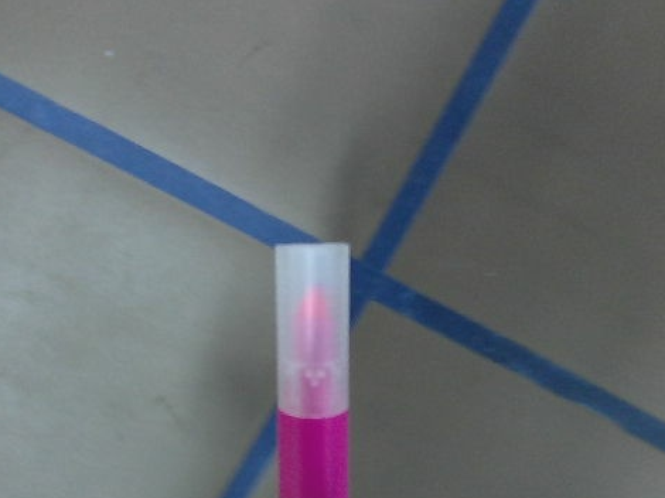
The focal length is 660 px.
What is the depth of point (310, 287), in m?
0.134
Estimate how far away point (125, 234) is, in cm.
22.9
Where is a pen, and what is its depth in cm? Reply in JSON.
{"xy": [311, 270], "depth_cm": 13.4}
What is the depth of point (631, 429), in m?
0.254
